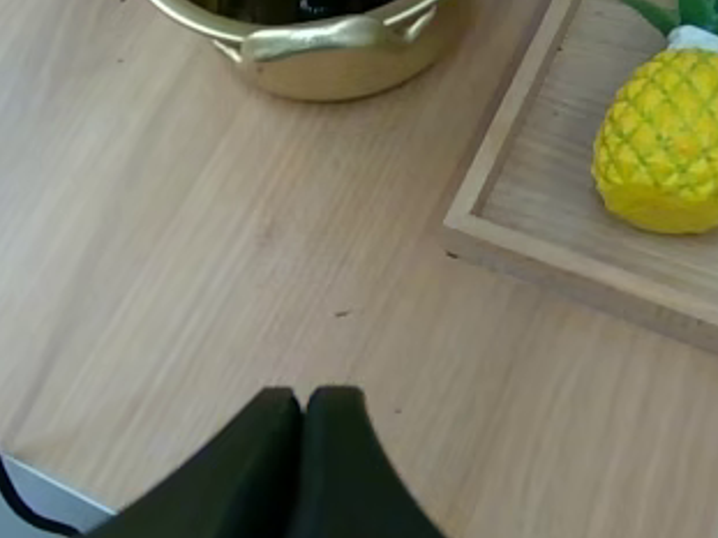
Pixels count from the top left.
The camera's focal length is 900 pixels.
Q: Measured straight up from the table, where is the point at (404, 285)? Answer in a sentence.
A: Its height is 0 cm.
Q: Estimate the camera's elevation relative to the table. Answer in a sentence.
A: It's 33 cm up.
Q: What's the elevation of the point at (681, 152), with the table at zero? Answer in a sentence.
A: Its height is 6 cm.
